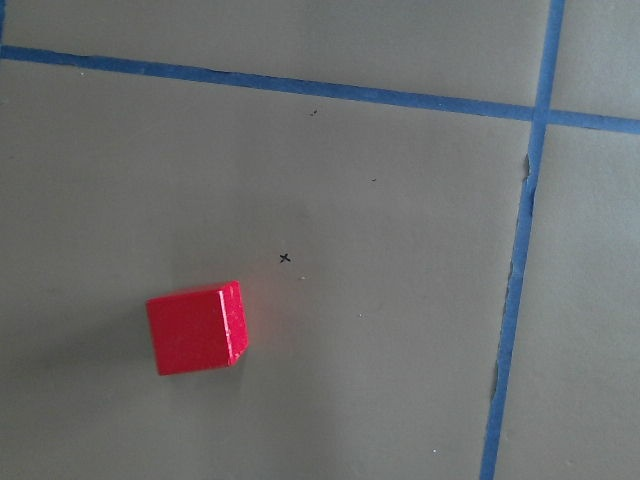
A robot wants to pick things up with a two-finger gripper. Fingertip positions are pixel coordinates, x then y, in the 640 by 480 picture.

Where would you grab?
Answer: [[200, 264], [204, 379]]

